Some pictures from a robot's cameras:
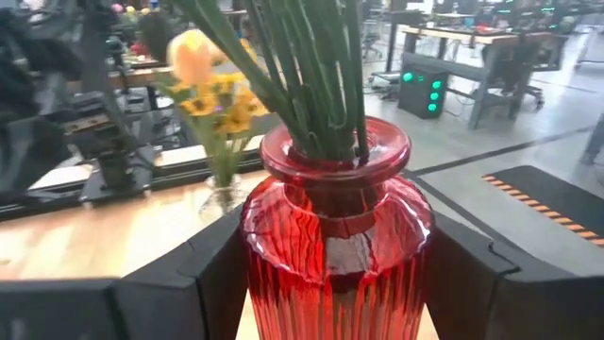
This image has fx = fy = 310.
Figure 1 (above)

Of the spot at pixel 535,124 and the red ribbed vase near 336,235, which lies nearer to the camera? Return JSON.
{"result": "red ribbed vase near 336,235"}
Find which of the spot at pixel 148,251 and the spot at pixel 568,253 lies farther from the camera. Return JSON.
{"result": "spot at pixel 568,253"}
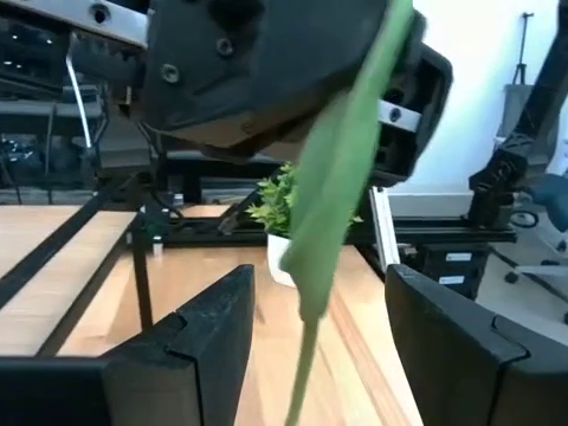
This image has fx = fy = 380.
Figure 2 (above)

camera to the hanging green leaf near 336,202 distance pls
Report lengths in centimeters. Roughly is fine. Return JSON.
{"result_cm": 8}
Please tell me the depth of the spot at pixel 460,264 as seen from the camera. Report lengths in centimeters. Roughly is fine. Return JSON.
{"result_cm": 64}
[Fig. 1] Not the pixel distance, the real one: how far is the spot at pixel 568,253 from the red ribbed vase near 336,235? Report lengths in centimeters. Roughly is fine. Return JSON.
{"result_cm": 206}
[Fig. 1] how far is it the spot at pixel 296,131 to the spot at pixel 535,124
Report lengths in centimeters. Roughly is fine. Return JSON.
{"result_cm": 376}
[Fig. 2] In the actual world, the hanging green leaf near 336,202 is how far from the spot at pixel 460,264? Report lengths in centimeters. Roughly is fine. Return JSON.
{"result_cm": 63}
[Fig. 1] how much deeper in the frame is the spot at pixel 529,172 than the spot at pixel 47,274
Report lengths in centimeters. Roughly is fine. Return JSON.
{"result_cm": 178}
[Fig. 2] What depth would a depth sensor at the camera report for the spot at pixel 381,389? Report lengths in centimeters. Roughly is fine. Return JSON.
{"result_cm": 34}
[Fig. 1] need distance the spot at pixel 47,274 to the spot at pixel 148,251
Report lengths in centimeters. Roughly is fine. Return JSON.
{"result_cm": 14}
